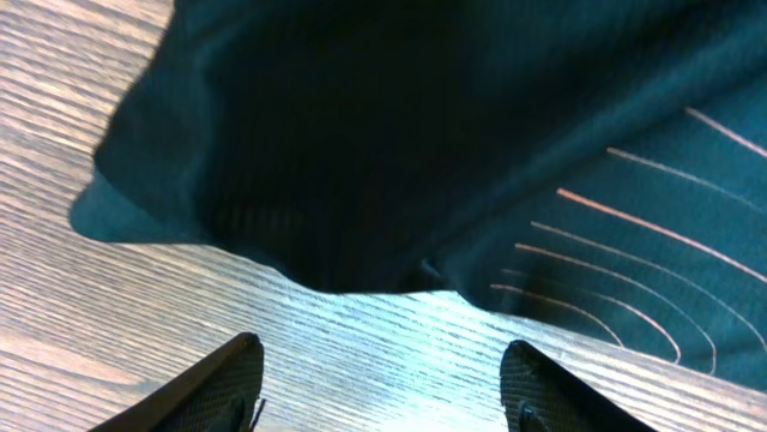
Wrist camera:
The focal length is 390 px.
Given the gripper's current pointing direction, how far ahead of the fingertips is the dark fabric at (405, 179) in millimeters?
13mm
Looking through the wrist camera, do I go up or down to face the dark fabric at (405, 179) head-on?
Up
